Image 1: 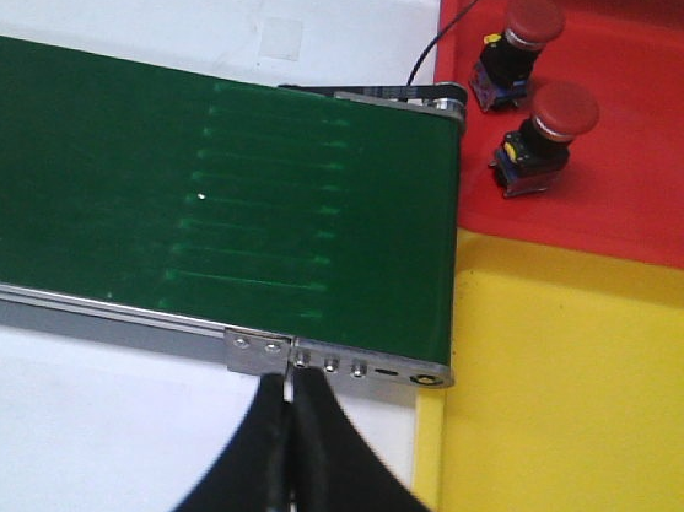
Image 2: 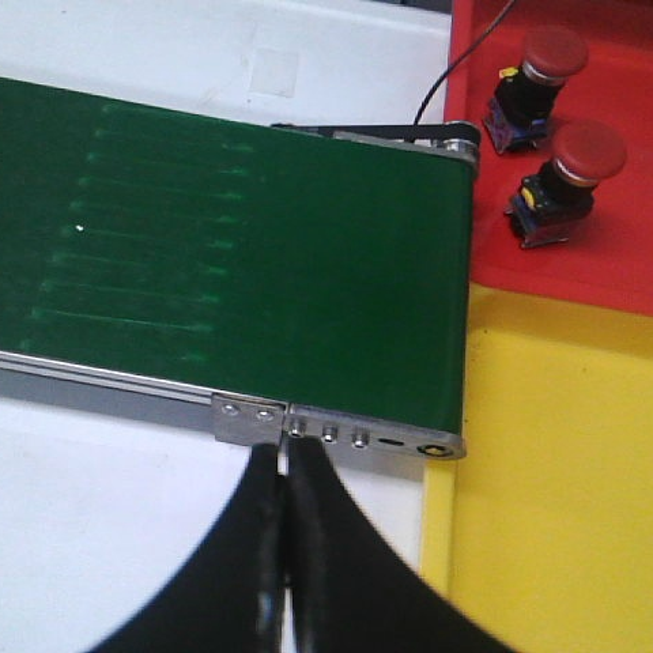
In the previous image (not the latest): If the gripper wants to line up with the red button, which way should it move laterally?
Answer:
right
